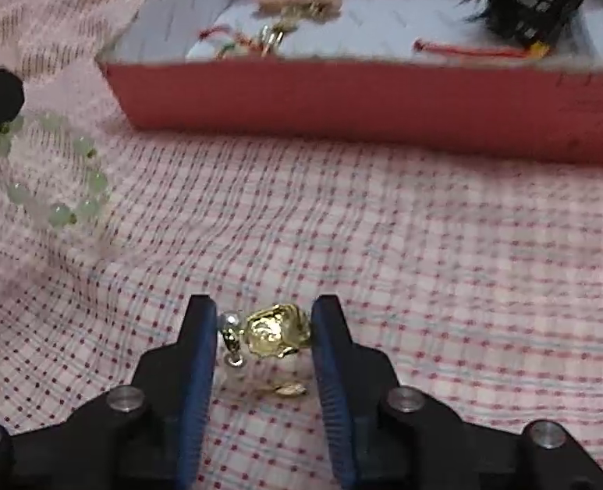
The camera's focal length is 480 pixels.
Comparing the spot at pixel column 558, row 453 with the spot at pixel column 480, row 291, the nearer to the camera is the spot at pixel column 558, row 453.
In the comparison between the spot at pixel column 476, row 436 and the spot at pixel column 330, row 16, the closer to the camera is the spot at pixel column 476, row 436.
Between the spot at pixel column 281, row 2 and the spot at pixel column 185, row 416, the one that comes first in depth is the spot at pixel column 185, row 416.
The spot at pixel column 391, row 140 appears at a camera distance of 189 mm.
